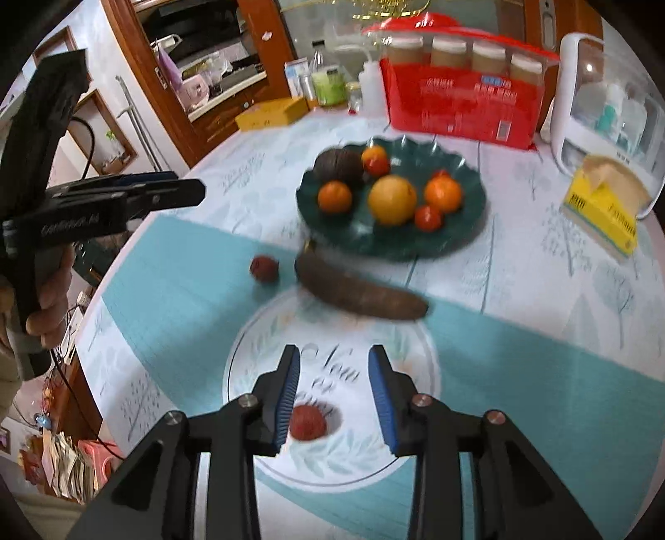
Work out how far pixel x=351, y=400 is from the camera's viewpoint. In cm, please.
19.8 centimetres.
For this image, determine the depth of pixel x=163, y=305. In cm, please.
It's 30.2 centimetres away.
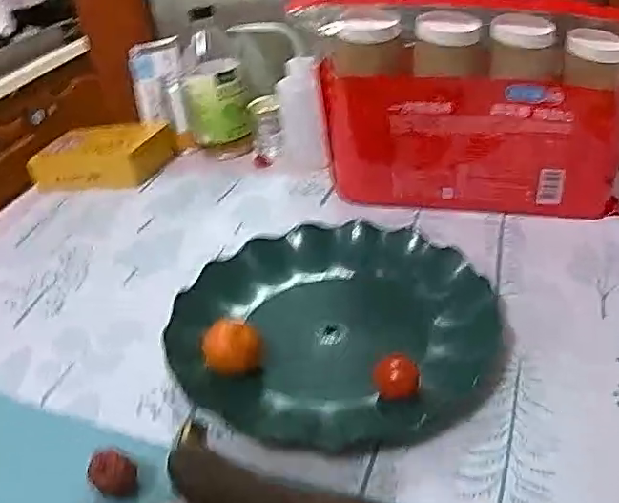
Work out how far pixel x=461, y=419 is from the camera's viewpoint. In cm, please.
34.9 centimetres.
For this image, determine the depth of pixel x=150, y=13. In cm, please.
It's 77.8 centimetres away.
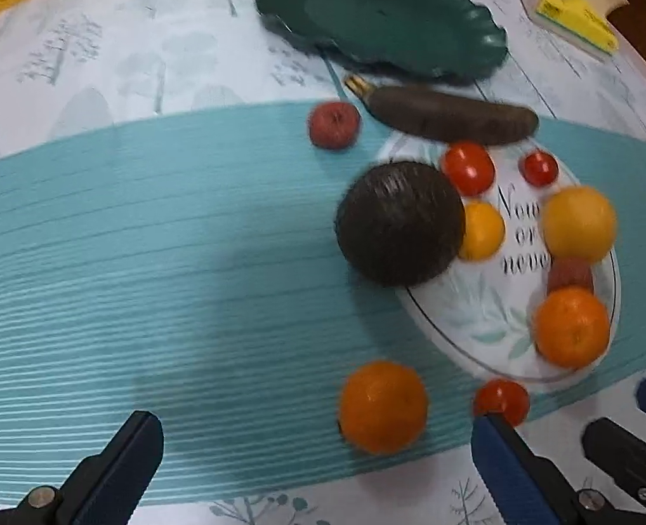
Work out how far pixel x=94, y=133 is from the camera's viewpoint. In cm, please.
22.1 centimetres.
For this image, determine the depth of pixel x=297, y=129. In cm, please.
It's 24.0 centimetres away.
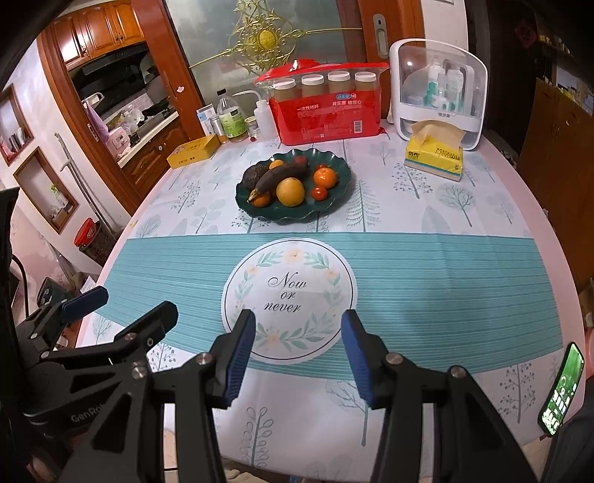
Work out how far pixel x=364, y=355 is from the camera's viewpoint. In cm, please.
8.2 centimetres.
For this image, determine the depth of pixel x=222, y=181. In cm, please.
It's 54.6 centimetres away.
